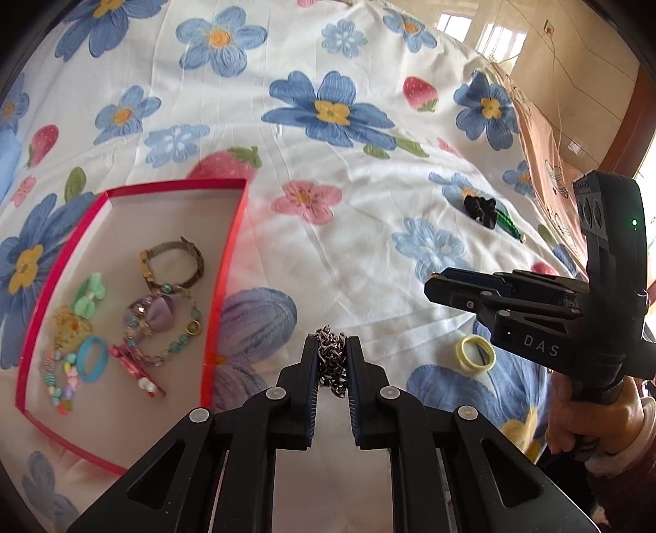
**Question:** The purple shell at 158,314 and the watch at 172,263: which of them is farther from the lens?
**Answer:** the watch

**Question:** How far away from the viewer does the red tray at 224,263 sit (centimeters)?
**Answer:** 18.1 centimeters

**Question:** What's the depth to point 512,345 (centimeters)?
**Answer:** 9.8 centimeters

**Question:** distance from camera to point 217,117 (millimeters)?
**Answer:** 351 millimeters

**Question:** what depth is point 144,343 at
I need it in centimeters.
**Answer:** 15.0 centimeters

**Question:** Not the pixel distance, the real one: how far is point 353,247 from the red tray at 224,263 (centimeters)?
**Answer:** 12.7 centimeters

